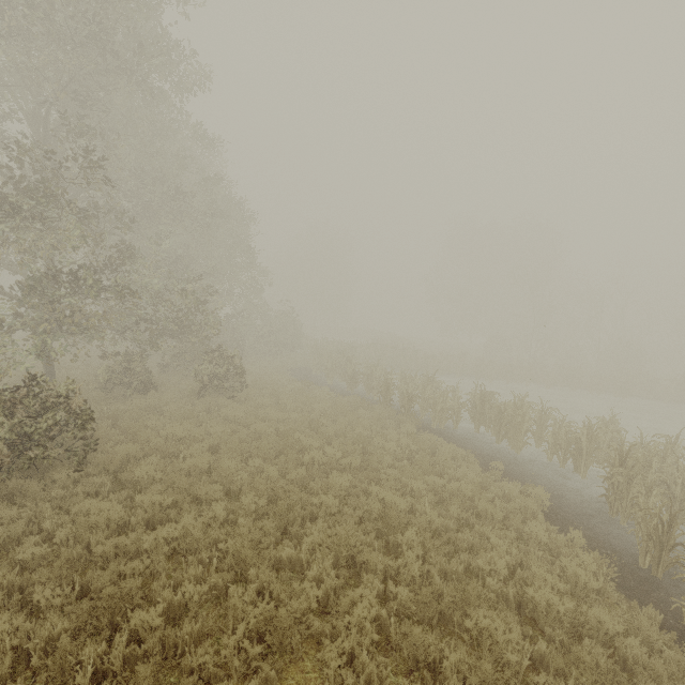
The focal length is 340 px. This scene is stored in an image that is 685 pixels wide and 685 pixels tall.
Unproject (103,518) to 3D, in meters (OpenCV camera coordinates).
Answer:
(-4.38, 3.22, 6.27)

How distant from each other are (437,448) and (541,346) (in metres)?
24.5

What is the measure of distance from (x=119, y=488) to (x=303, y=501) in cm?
447

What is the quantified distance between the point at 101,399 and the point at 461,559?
13.3 metres

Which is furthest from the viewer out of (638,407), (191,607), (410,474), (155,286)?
(638,407)

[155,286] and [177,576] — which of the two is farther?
[155,286]

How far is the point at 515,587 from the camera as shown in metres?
5.98

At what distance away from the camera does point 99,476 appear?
7812 mm

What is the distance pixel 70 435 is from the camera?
27.1 ft

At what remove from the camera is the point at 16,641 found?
416 cm

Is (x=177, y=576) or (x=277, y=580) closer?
(x=177, y=576)

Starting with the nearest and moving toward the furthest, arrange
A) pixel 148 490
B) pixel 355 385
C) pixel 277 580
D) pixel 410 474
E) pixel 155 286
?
pixel 277 580
pixel 148 490
pixel 410 474
pixel 155 286
pixel 355 385

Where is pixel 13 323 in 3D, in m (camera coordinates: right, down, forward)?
(-10.28, -0.58, 10.70)

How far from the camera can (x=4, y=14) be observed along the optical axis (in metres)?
9.59

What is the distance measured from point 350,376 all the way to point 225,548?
1322cm

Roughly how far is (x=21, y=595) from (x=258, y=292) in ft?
73.3

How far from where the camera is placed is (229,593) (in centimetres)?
519

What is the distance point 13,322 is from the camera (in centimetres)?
1072

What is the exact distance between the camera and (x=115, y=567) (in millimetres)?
5242

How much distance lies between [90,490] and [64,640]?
412cm

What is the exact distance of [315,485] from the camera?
8.44 metres
